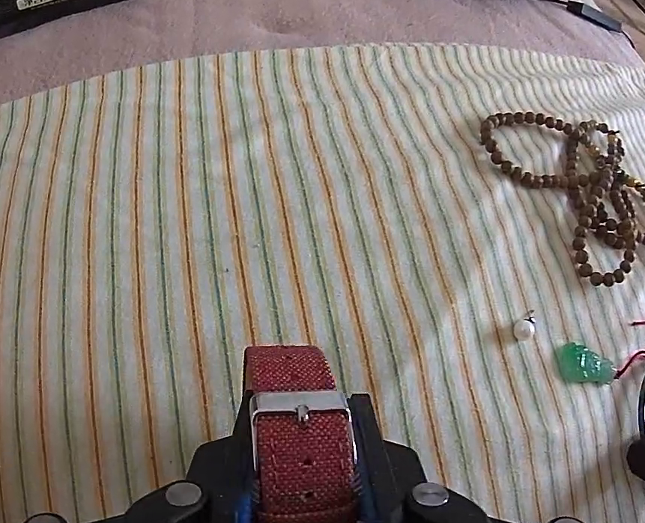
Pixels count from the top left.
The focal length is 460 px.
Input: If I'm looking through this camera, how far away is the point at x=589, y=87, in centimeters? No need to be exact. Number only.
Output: 27
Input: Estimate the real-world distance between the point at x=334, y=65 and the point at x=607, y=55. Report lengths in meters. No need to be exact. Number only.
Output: 0.27
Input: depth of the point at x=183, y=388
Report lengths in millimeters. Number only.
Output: 142
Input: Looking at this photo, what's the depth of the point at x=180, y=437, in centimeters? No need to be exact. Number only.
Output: 13
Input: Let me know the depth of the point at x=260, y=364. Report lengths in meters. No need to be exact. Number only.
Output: 0.11
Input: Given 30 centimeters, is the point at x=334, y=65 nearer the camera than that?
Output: Yes
